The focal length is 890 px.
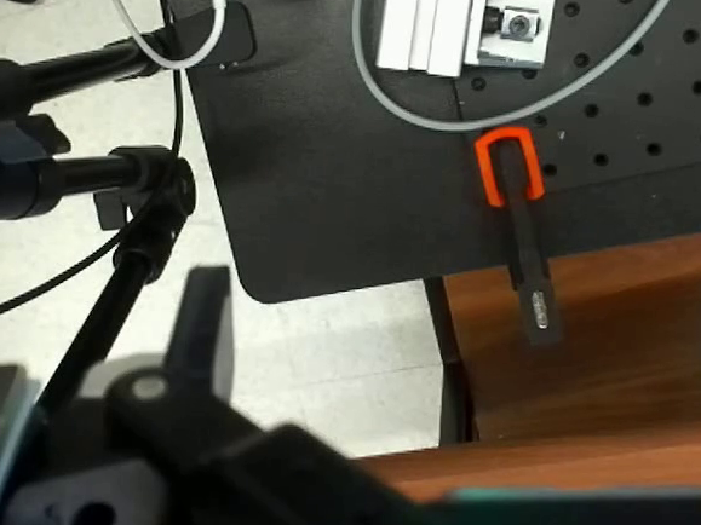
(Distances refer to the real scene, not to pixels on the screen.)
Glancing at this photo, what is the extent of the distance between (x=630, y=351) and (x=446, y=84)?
2.726 feet

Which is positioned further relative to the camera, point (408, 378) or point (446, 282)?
point (408, 378)

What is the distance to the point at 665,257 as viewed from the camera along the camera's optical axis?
118.8cm

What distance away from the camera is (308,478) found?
9.0 centimetres

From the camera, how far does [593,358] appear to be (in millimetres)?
1206

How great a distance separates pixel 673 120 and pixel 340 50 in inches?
6.80

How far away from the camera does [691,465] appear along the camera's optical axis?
455mm

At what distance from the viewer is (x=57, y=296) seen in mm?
1405

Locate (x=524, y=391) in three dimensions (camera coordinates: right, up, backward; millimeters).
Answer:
(236, -174, -1230)

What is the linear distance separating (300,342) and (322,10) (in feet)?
3.103

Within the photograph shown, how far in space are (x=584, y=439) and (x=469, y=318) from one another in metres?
0.772

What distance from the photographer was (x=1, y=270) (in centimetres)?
136.5

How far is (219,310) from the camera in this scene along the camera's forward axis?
0.446 ft

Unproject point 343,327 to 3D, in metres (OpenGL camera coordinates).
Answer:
(-0.012, -0.097, -1.351)

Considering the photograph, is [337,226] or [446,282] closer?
[337,226]

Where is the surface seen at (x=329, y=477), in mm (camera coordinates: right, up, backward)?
(-2, -21, -90)

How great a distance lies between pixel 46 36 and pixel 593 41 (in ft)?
3.341

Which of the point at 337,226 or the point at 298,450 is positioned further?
the point at 337,226

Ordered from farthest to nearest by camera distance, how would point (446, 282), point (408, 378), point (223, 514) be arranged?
point (408, 378) > point (446, 282) > point (223, 514)

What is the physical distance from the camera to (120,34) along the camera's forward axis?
48.86 inches

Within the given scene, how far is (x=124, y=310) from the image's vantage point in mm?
399

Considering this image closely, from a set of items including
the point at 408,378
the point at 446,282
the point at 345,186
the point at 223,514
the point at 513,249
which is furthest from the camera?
the point at 408,378

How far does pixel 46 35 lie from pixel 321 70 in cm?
92.1
